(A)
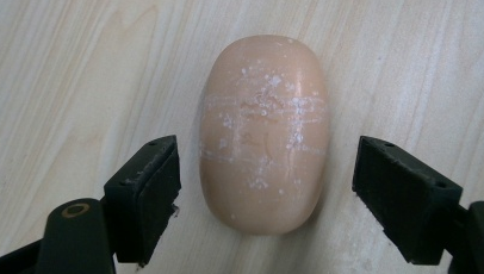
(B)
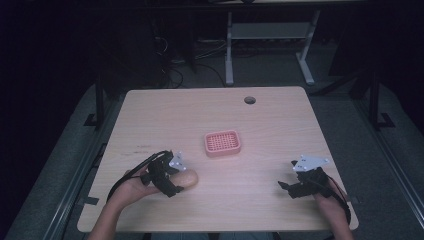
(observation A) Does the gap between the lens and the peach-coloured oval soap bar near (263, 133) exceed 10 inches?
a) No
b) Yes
a
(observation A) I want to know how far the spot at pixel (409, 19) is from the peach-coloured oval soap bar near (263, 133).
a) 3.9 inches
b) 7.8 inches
a
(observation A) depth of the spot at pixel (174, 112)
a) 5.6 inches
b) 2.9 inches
a
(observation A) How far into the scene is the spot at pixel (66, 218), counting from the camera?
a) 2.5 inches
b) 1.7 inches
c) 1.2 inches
a
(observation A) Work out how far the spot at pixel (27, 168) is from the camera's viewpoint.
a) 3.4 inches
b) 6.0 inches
b
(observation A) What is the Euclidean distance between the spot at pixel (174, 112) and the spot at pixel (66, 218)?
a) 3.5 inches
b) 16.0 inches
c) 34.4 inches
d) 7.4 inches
a
